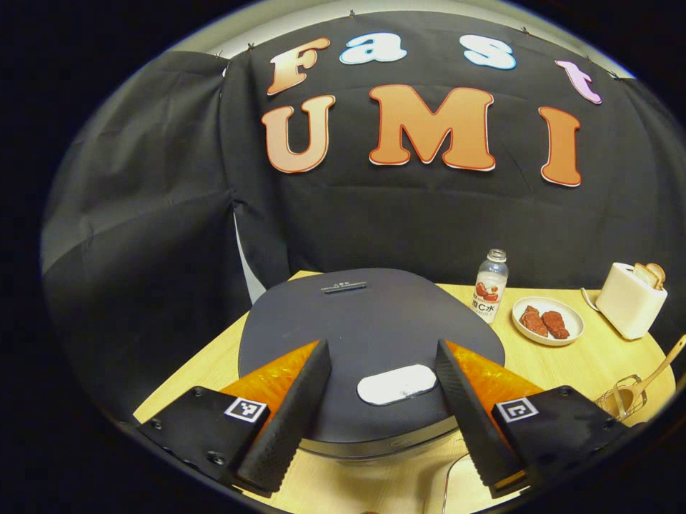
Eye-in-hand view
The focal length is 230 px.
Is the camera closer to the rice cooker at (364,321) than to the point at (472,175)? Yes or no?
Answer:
yes
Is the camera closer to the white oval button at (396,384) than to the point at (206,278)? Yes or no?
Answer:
yes
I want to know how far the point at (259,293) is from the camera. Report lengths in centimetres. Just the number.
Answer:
111.2
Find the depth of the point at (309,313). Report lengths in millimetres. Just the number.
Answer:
205
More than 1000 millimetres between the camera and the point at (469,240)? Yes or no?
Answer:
no
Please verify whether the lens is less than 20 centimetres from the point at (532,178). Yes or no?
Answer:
no
